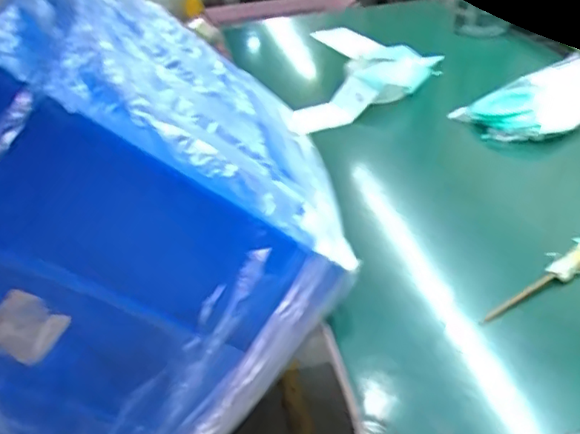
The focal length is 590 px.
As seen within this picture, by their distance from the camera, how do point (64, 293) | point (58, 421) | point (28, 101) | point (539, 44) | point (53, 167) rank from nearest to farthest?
point (28, 101) → point (53, 167) → point (64, 293) → point (58, 421) → point (539, 44)

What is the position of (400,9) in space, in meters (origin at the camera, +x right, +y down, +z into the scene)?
(0.269, -0.504, 1.420)

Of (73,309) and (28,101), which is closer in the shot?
(28,101)

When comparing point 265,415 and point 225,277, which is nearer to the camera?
point 225,277

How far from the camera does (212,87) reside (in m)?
0.791

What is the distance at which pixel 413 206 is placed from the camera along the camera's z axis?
1381mm

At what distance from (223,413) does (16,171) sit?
0.301m

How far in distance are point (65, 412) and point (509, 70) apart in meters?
1.082

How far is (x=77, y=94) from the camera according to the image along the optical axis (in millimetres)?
424

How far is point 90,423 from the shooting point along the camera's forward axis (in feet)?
1.920

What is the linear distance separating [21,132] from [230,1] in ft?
6.503

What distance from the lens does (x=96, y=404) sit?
578 mm

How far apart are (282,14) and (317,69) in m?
0.255

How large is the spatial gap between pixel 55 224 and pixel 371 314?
990 millimetres

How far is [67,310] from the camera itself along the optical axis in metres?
0.520

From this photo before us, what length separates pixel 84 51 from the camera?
1.512ft

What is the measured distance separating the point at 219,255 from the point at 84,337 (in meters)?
0.146

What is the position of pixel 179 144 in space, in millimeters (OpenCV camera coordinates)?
(-87, -57, 460)

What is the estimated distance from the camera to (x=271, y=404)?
1.269 meters

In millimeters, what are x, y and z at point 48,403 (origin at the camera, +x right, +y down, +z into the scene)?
(-230, 178, 558)

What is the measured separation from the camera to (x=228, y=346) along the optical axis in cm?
56.7

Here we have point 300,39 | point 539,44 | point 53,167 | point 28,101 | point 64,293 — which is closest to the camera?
point 28,101

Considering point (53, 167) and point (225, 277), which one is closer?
point (53, 167)
